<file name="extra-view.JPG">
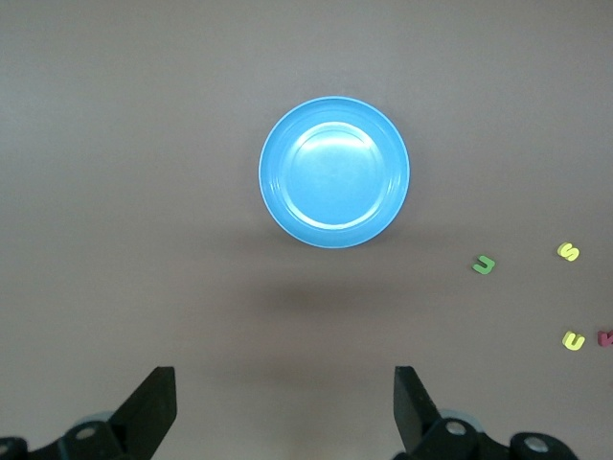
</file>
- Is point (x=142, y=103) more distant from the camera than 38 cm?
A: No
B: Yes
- B
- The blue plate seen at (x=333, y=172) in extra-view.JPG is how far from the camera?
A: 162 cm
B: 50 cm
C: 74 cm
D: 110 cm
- B
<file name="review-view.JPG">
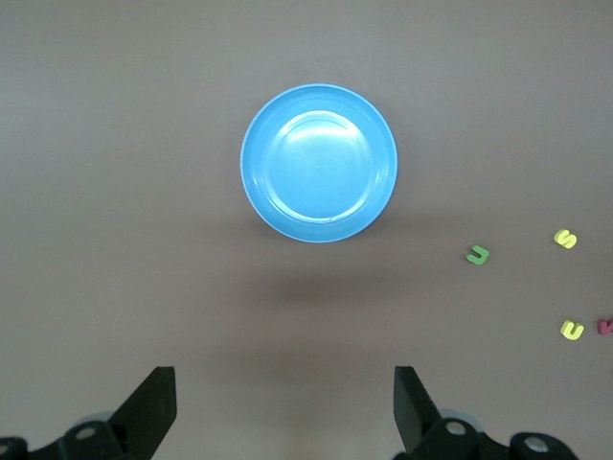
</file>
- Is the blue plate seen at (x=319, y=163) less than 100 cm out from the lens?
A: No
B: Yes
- B
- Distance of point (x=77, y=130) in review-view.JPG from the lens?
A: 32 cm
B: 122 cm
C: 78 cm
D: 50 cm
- D
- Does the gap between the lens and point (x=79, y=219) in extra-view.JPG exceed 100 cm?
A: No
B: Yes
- A
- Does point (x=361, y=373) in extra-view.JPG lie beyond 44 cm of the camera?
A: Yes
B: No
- A
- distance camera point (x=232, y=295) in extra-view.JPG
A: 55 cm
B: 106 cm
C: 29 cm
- A
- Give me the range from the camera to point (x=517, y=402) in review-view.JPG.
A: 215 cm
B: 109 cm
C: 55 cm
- C
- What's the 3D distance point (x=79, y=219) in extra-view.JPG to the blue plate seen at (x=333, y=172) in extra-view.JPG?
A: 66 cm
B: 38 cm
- B
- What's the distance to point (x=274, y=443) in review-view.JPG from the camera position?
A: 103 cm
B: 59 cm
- B
